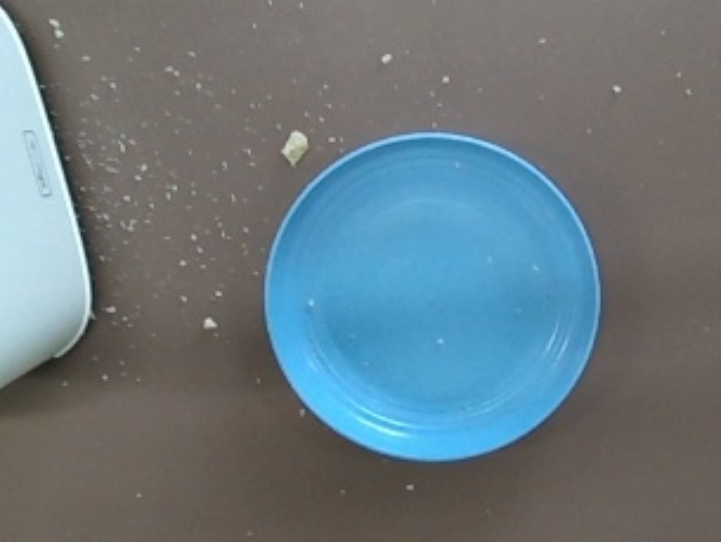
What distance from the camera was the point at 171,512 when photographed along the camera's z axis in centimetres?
60.3

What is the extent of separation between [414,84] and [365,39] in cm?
3.9

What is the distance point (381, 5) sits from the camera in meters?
0.533

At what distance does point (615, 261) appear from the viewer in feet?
1.796

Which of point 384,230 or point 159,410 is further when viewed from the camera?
point 159,410

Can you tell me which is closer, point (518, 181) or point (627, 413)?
point (518, 181)

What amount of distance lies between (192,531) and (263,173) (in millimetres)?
237

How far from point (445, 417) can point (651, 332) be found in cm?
13.8

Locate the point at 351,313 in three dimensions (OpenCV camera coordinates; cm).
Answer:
(-0.5, 2.6, 56.3)

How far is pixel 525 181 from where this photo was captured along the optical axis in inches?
20.70

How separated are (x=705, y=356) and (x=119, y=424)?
372 mm

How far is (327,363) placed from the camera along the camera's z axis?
56.7 centimetres

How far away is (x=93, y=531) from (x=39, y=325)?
7.02 inches

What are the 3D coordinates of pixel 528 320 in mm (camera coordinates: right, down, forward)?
(102, 30, 551)

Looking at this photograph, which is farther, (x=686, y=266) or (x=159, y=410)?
(x=159, y=410)

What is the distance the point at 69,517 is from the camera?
2.001 feet

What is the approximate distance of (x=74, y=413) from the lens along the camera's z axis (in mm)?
597

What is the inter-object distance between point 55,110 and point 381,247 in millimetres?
210

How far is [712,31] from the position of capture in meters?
0.518

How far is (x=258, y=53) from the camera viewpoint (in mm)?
545

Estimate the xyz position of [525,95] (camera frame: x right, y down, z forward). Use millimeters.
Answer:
(98, -103, 535)
